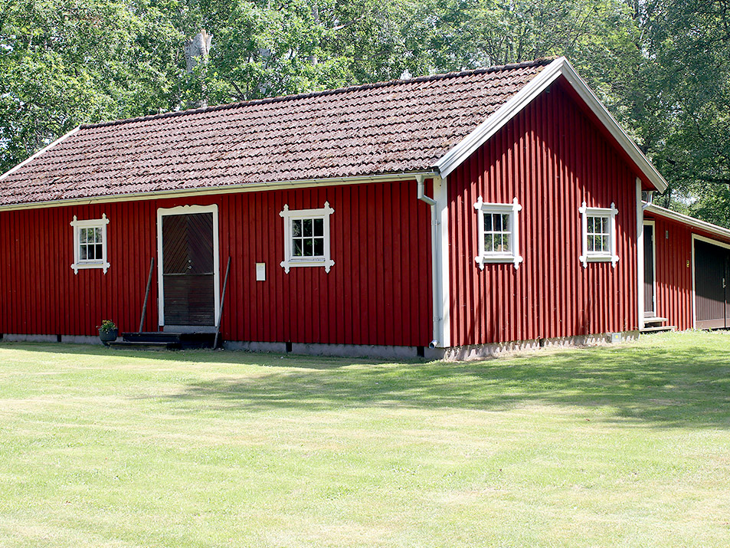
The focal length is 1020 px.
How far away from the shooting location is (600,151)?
1907 centimetres

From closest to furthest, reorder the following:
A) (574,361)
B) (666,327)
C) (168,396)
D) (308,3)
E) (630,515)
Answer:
(630,515) → (168,396) → (574,361) → (666,327) → (308,3)

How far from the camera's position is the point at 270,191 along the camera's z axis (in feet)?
56.8

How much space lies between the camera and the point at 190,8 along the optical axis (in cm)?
3782

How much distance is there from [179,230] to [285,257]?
8.61 ft

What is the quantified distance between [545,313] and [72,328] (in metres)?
9.46

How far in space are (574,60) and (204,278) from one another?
98.0ft

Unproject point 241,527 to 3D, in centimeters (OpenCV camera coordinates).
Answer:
(-69, 142, 569)

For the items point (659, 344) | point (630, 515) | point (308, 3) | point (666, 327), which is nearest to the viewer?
point (630, 515)

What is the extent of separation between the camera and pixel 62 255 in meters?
20.4

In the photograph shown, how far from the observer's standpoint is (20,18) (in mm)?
30652

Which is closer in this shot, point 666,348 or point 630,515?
point 630,515

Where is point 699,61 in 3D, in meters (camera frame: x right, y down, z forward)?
(11.74, -7.44, 35.67)

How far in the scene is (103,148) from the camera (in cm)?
2169

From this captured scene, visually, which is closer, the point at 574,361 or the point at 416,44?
the point at 574,361

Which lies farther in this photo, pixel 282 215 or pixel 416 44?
pixel 416 44

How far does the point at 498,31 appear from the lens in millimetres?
42619

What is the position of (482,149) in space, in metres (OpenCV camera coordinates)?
(1.88, -1.99, 16.23)

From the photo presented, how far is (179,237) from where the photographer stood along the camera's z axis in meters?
18.7

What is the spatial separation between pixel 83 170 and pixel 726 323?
15.2m

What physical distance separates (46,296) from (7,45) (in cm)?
1287

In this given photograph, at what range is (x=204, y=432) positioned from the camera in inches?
349

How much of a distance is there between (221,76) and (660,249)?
54.5ft
